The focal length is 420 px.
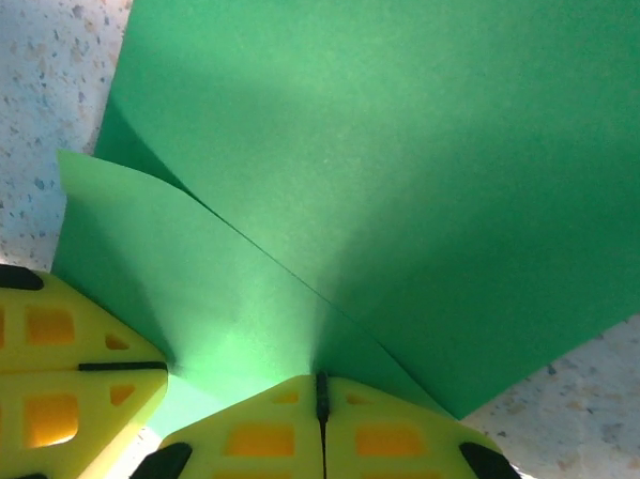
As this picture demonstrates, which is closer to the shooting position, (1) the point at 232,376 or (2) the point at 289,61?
(2) the point at 289,61

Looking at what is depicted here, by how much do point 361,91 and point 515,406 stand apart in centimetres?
6.1

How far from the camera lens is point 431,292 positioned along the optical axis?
0.239ft

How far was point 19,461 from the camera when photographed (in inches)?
2.85

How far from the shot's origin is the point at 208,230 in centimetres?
8.7

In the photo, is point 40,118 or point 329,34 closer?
point 329,34

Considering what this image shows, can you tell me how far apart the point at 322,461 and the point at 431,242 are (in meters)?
0.04

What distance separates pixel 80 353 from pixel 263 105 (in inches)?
2.67

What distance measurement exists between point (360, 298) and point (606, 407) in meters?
0.04

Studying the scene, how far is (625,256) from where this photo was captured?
5.8 centimetres

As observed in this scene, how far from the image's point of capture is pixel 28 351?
85 mm

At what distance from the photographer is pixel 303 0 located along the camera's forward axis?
0.208 feet

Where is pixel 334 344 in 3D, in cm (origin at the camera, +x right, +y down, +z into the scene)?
(0.3, 2.2, 8.5)

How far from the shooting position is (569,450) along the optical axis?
0.07 m

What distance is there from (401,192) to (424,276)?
15 millimetres

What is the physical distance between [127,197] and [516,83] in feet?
0.26

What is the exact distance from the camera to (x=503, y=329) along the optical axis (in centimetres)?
7.0

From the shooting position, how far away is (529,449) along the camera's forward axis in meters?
0.08

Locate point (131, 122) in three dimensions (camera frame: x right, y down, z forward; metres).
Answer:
(-0.039, -0.024, 0.087)

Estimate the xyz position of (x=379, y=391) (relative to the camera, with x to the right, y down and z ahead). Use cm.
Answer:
(1.1, 2.9, 8.0)
